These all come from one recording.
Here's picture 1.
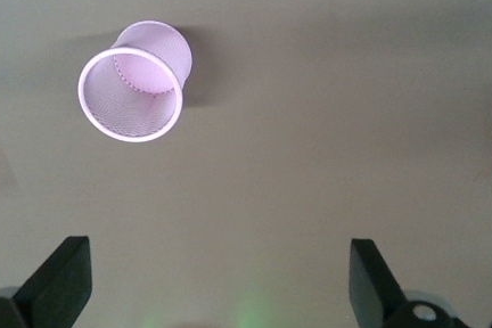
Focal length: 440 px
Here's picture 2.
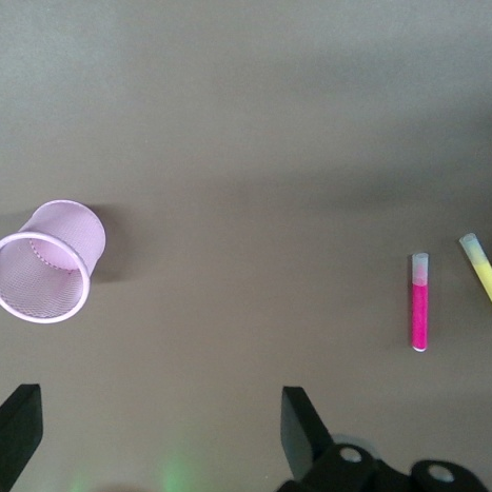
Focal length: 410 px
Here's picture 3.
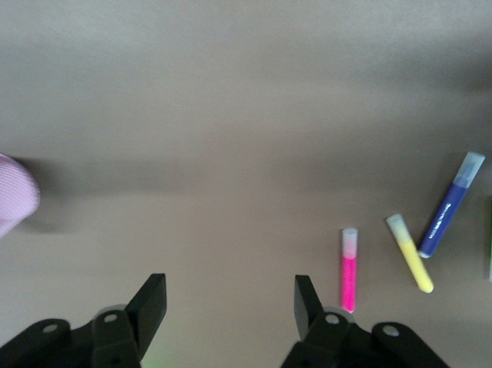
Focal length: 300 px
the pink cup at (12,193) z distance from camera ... 28.2 cm
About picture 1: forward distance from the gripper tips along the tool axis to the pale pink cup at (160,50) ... 23.7 cm
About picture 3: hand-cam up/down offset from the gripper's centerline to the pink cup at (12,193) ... 4.6 cm up
